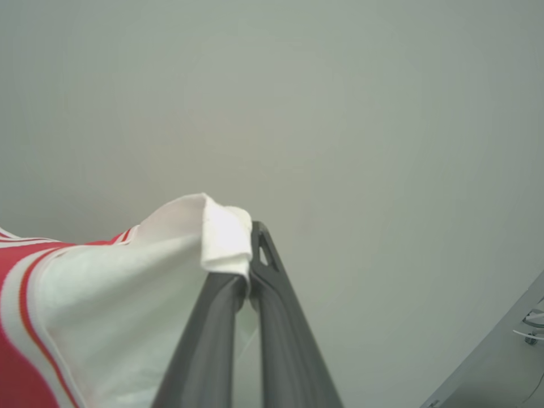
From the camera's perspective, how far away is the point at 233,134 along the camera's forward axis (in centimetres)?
38.5

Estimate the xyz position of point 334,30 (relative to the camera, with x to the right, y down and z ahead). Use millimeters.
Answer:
(74, -208, 340)

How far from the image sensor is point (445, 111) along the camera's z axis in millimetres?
358

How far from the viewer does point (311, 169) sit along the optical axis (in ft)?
1.276

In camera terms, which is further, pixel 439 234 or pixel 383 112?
pixel 439 234

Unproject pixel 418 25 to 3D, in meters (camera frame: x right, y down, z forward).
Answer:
(0.168, -0.206, 0.335)

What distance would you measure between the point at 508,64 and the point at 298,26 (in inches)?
9.66

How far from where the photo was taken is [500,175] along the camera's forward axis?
1.230 ft

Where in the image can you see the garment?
[113,294]

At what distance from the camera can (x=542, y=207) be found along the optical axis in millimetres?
383

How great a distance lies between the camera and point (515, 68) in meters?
0.342

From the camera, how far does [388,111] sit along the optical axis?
0.361 m

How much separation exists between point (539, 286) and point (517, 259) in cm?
5.4

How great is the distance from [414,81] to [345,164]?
0.404 feet

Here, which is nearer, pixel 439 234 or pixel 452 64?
pixel 452 64

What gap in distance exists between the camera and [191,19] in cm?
34.7

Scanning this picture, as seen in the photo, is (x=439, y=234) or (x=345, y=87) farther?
(x=439, y=234)

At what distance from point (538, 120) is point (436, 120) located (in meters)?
0.115
